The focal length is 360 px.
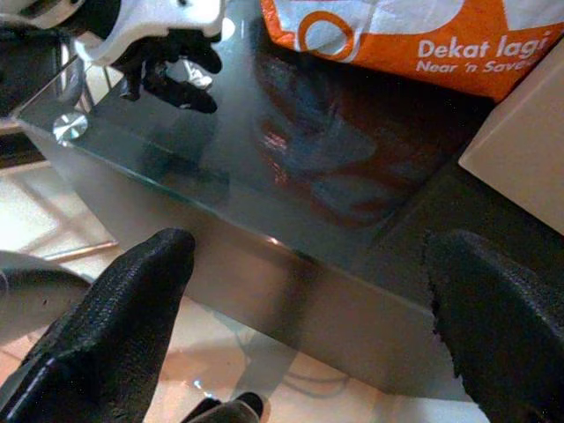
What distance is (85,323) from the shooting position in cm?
6.2

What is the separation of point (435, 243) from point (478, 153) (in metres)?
0.255

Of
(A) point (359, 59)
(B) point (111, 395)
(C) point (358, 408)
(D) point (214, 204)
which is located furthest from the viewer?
(C) point (358, 408)

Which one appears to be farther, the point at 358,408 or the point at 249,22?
the point at 358,408

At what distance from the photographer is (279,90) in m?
0.350

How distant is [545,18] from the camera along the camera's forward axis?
27.5 cm

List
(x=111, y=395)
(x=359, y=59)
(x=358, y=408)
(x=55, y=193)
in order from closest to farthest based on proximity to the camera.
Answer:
(x=111, y=395) → (x=359, y=59) → (x=358, y=408) → (x=55, y=193)

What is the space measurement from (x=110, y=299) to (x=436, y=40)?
1.117 ft

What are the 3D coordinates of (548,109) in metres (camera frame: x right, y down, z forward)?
(0.190, -0.069, 0.247)

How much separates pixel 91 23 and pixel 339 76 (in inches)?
9.21

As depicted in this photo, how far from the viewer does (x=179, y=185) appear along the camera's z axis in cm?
28.5

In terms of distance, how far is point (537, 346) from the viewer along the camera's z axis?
0.061 metres

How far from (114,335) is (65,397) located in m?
0.011

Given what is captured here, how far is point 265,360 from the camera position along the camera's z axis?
740 mm

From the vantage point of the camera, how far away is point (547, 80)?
9.31 inches

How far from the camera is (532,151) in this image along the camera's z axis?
0.273 metres

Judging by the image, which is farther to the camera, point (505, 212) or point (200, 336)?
point (200, 336)

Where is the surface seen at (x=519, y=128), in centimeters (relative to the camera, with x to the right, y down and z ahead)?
(18.4, -6.0, 26.8)

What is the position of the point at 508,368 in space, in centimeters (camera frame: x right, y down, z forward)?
(4.4, 3.1, 6.8)

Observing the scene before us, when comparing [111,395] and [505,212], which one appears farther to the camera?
[505,212]

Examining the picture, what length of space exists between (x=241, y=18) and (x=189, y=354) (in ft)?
2.102

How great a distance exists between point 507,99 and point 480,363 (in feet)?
1.122

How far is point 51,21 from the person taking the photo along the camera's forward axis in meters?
0.214
